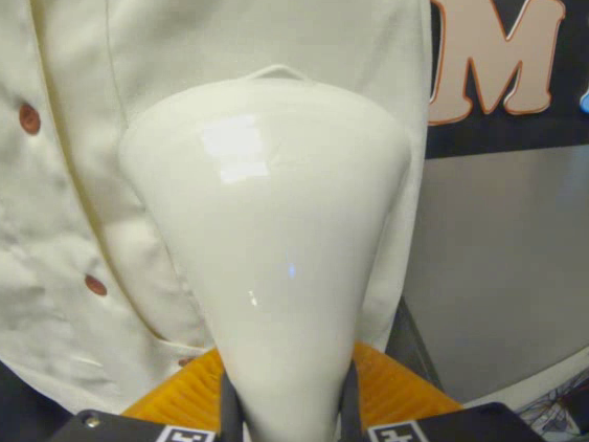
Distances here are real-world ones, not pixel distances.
| dist point (536, 295) to point (554, 102) | 22.4 in. |
| dist point (389, 403) to point (421, 228) | 10.2 in. |
| dist point (443, 349) to point (450, 101) | 18.9 in. |
| point (511, 250) distance from viewpoint | 10.8 in. |
